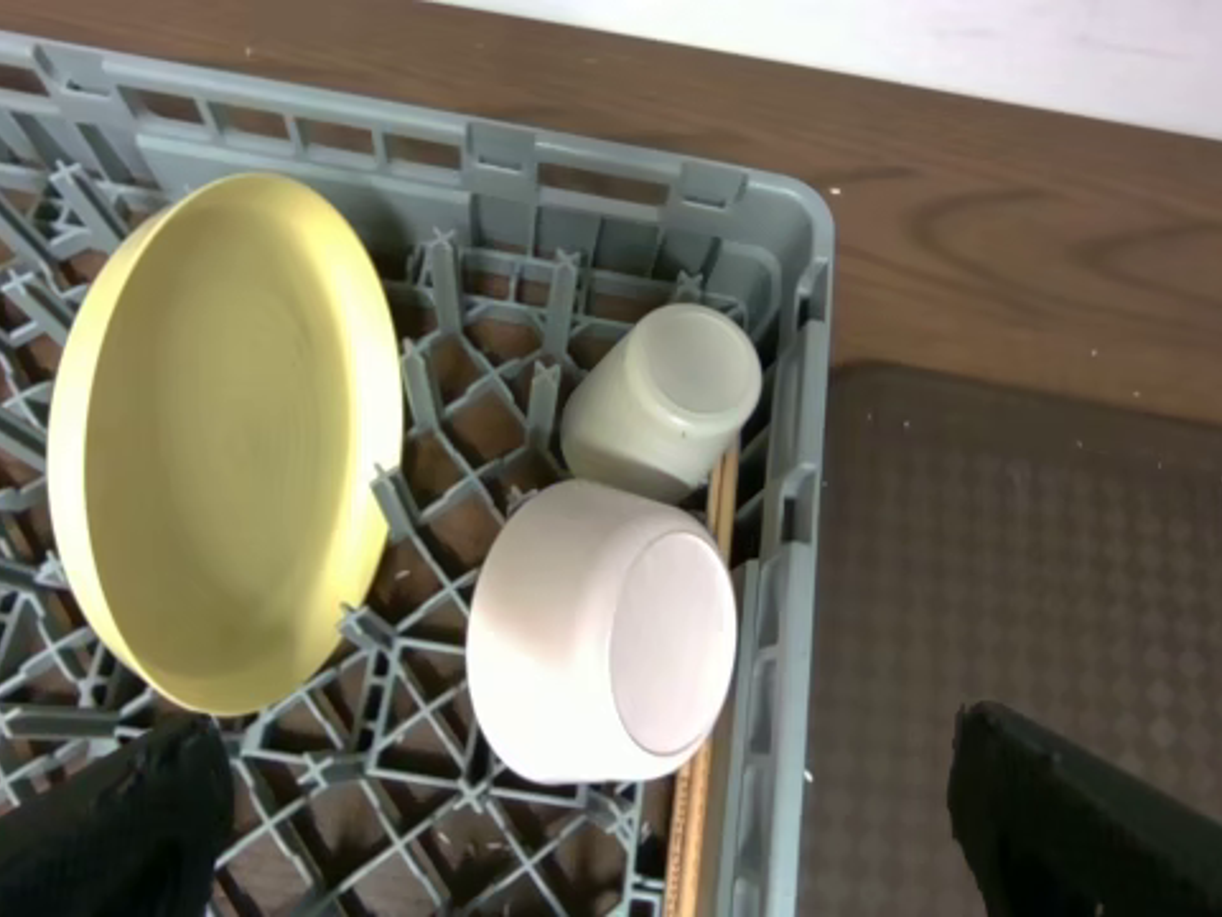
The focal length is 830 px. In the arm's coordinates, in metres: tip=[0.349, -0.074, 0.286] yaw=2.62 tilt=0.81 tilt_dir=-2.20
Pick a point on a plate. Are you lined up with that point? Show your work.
Plate: pixel (220, 436)
Spot straight below the gripper: (506, 757)
Offset right in the image ≈ -0.106 m
Offset up in the image ≈ 0.105 m
Image right, in the arm's axes = (cos(yaw), sin(yaw)) = (cos(2.62), sin(2.62)) = (-0.867, 0.498)
Image up, in the arm's axes = (-sin(yaw), cos(yaw)) = (-0.498, -0.867)
Move = offset right · image right + offset up · image up = -0.106 · (-0.867, 0.498) + 0.105 · (-0.498, -0.867) = (0.040, -0.144) m
Goal = tip + move = (0.349, -0.074) + (0.040, -0.144) = (0.389, -0.218) m
Length of the move = √(0.040² + (-0.144)²) = 0.149 m
Lined up (within 0.02 m)? 0.149 ≥ 0.02, so no
